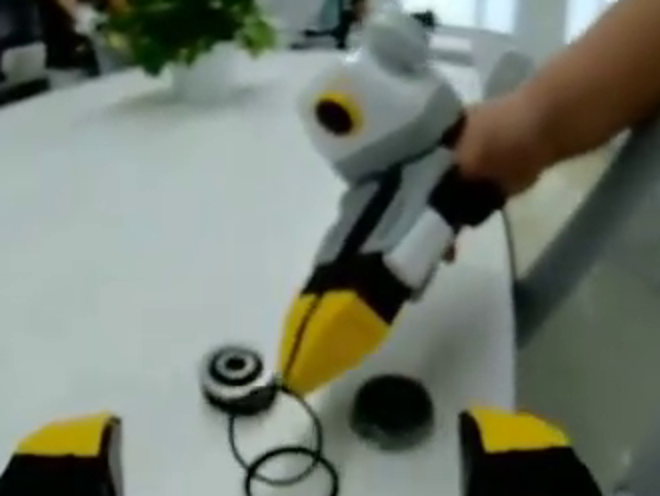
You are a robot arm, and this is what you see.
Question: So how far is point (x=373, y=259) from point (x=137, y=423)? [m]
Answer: 0.155

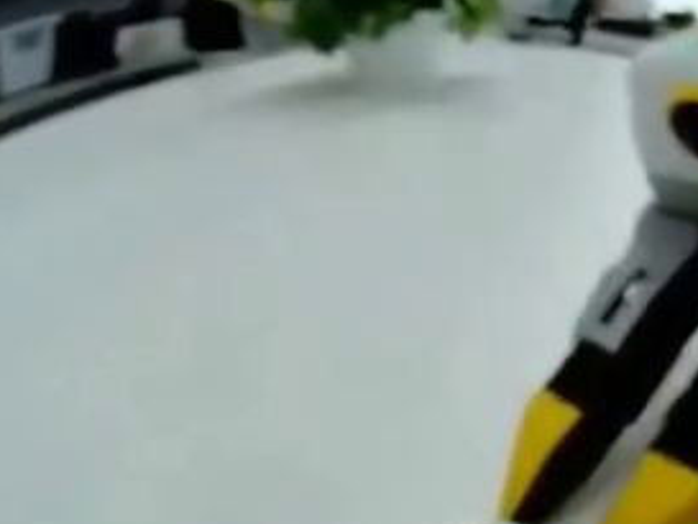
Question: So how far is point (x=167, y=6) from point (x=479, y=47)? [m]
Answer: 1.858

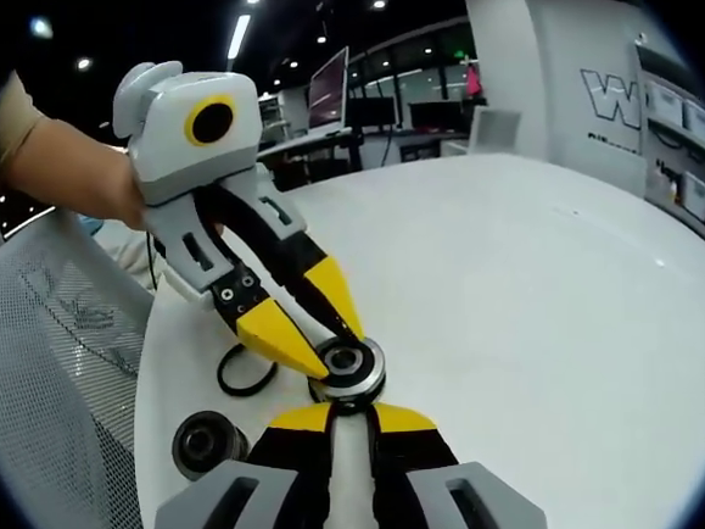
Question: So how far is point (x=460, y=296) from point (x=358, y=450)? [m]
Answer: 0.132

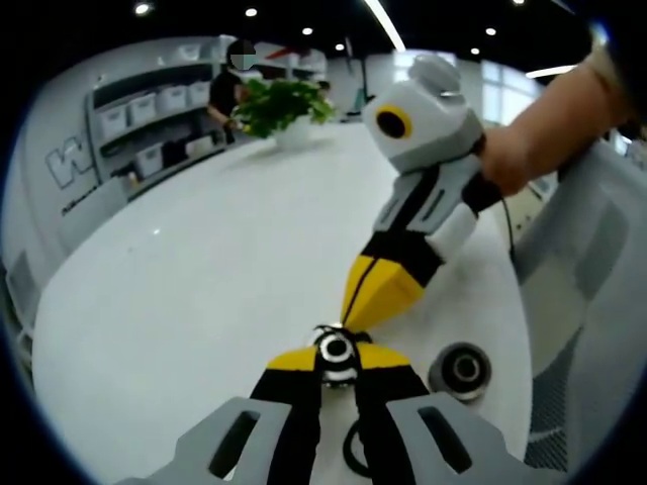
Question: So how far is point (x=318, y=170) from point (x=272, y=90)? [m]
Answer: 0.406

